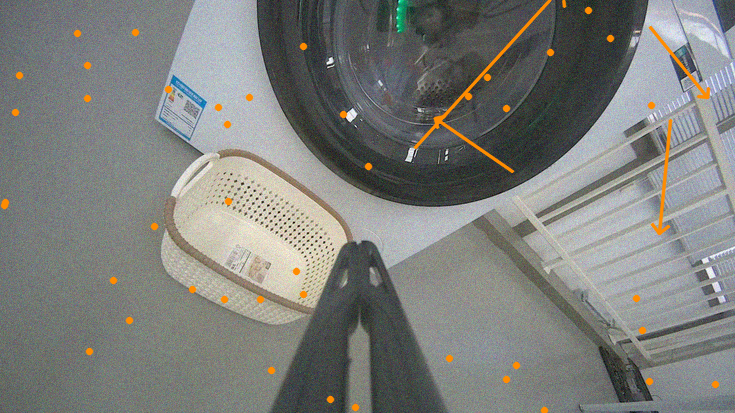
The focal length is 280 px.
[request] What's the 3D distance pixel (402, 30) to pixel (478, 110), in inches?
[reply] Around 6.2 inches, point to point.
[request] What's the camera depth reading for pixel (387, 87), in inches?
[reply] It's roughly 16.8 inches from the lens.
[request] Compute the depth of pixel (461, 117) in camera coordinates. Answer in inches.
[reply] It's about 16.7 inches away.
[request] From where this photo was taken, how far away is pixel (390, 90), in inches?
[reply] Pixel (390, 90) sits about 16.9 inches away.
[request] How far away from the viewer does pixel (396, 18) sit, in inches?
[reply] I'd say 14.6 inches.
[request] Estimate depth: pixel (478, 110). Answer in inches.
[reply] It's roughly 16.1 inches from the lens.
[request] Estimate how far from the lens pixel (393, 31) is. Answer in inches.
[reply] It's roughly 15.1 inches from the lens.
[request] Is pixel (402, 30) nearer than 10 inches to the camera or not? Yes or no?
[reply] No.
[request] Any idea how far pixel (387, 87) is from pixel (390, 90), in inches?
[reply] It comes to 0.3 inches.
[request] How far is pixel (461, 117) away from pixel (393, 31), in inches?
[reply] Straight line: 6.2 inches.
